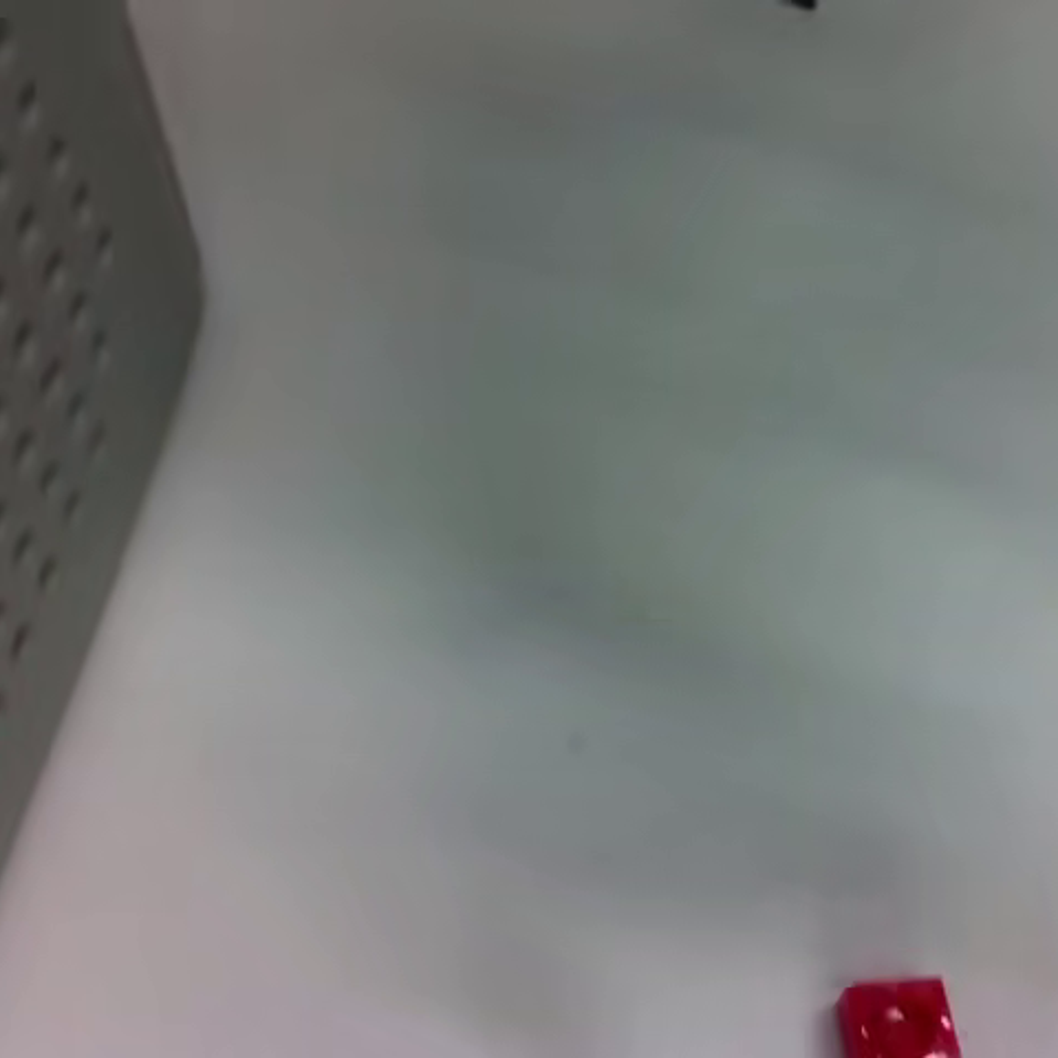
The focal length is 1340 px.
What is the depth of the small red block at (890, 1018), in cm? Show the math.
Physical size ~ 1.7 cm
Opposite edges: (838, 1018), (951, 1018)
Size in the image = 951 - 838 = 113 px
Depth = focal length * physical size / size in the image = 1340 * 1.7 / 113 = 20.2 cm
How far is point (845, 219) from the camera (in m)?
0.262
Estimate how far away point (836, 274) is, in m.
0.258
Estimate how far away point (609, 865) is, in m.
0.218
